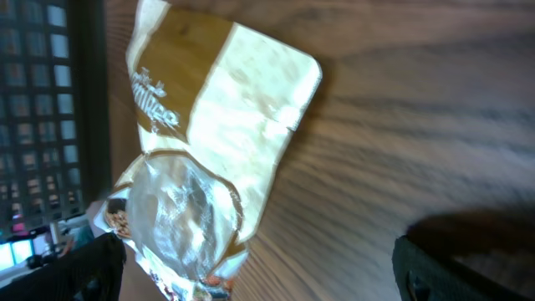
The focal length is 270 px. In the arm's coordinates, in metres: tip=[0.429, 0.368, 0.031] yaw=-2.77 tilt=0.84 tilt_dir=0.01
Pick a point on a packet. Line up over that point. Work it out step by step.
Packet: pixel (226, 83)
Spot straight below the gripper: (326, 218)
Offset right in the picture ~ -0.029 m
Offset up in the picture ~ 0.057 m
Picture right, in the arm's axes = (cos(yaw), sin(yaw)) = (cos(-2.77), sin(-2.77)) = (-0.932, -0.363)
Picture up, in the arm's axes = (-sin(yaw), cos(yaw)) = (0.363, -0.932)
Move = offset right * picture right + offset up * picture up = -0.029 * (-0.932, -0.363) + 0.057 * (0.363, -0.932) = (0.048, -0.043) m
Goal = tip + move = (0.429, 0.368) + (0.048, -0.043) = (0.477, 0.325) m
Length of the move = sqrt(0.048**2 + (-0.043)**2) = 0.064 m
Lined up before the move (within 0.02 m)? 0.064 >= 0.02, so no
